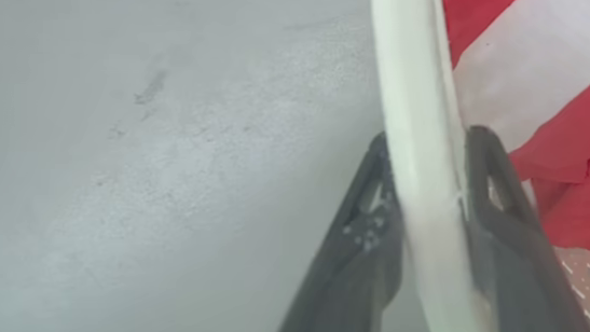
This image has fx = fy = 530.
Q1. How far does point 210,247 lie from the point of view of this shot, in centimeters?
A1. 29.1 centimeters.

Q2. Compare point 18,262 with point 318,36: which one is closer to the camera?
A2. Point 318,36.

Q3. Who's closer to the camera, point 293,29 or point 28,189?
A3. Point 293,29.

